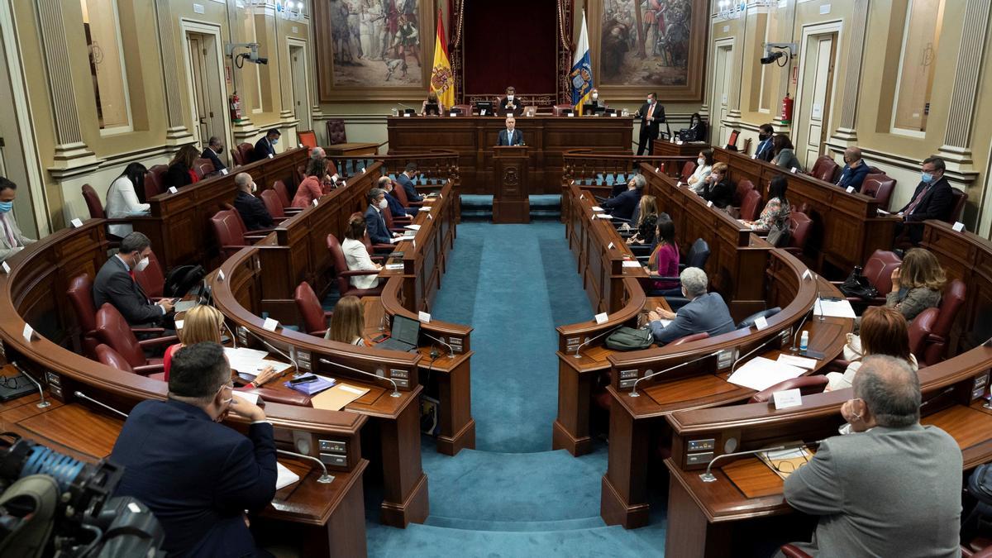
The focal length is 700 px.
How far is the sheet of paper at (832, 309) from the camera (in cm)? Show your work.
Edges: (813, 307), (853, 310)
Actual span across the view ≈ 26.4 cm
Apparent span = √((853 - 813)² + (310 - 307)²) = 40 px
Depth = focal length × actual span / apparent span = 700 × 26.4 / 40 = 462.0 cm
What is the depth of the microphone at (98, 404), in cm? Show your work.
Edges: (74, 392), (126, 417)
Actual span across the view ≈ 24.9 cm
Apparent span = √((126 - 74)² + (417 - 392)²) = 58 px
Depth = focal length × actual span / apparent span = 700 × 24.9 / 58 = 300.5 cm
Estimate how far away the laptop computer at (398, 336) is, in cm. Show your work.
Edges: (374, 345), (417, 345)
Actual span across the view ≈ 25.6 cm
Apparent span = 417 - 374 = 43 px
Depth = focal length × actual span / apparent span = 700 × 25.6 / 43 = 416.7 cm
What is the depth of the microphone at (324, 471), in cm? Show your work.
Edges: (281, 449), (328, 483)
Actual span across the view ≈ 21.8 cm
Apparent span = √((328 - 281)² + (483 - 449)²) = 58 px
Depth = focal length × actual span / apparent span = 700 × 21.8 / 58 = 263.1 cm
